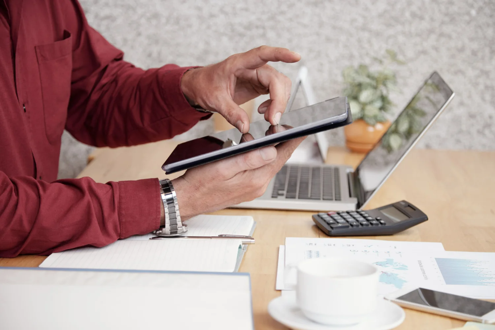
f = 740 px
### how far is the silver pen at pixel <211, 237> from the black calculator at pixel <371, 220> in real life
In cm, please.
Going straight from the black calculator at pixel <371, 220> to the silver pen at pixel <211, 237> covers 23 centimetres.

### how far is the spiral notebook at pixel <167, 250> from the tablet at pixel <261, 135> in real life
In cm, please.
Going straight from the tablet at pixel <261, 135> to the spiral notebook at pixel <167, 250> covers 19 centimetres.

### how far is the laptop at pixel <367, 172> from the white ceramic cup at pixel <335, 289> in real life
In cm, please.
Going straight from the white ceramic cup at pixel <335, 289> to the laptop at pixel <367, 172> covers 55 centimetres.

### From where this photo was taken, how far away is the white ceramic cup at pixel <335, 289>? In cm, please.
Looking through the camera, the white ceramic cup at pixel <335, 289> is about 72 centimetres away.

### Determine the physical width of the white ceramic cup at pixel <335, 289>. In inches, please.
The breadth of the white ceramic cup at pixel <335, 289> is about 4 inches.

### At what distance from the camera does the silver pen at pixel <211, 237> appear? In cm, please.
The estimated depth of the silver pen at pixel <211, 237> from the camera is 98 centimetres.

